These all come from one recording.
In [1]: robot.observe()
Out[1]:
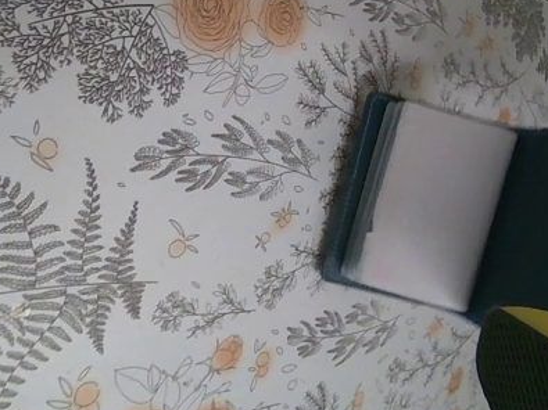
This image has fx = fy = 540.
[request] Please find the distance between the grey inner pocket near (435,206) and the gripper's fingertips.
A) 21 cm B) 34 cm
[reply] A
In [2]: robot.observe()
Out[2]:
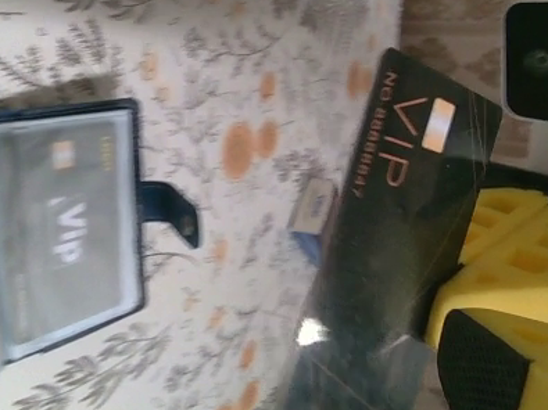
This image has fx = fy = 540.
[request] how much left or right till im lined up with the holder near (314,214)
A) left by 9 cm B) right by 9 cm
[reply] B
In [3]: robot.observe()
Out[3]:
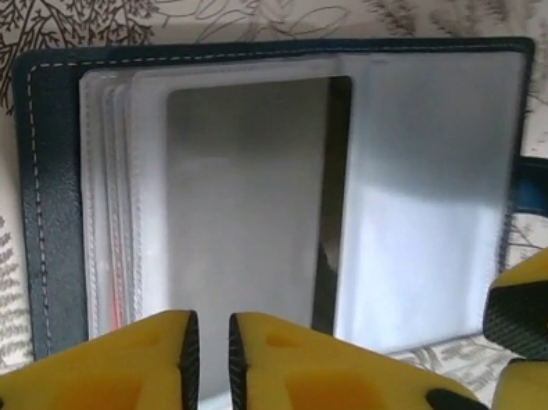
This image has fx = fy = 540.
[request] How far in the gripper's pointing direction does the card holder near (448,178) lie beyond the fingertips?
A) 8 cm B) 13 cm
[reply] A
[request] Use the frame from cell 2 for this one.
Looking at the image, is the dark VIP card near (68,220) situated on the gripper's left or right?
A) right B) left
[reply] B
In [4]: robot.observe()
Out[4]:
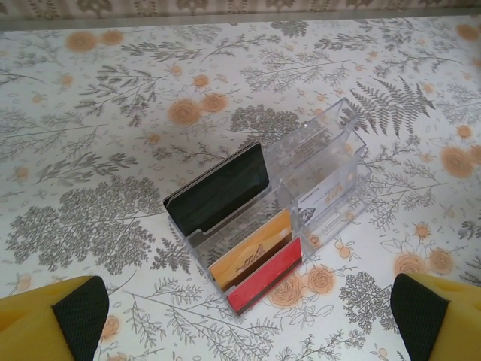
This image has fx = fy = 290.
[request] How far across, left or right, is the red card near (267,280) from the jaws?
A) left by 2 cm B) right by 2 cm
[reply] B
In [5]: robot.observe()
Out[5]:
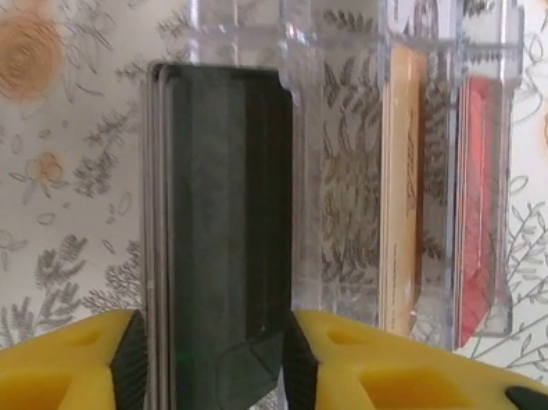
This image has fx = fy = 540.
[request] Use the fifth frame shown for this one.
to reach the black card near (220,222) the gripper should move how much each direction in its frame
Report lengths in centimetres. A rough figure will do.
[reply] Right by 0 cm, up by 0 cm, forward by 3 cm.
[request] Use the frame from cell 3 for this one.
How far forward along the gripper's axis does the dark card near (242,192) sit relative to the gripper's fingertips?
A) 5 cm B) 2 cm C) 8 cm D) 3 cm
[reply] A
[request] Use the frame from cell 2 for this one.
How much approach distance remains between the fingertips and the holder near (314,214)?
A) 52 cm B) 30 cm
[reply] B
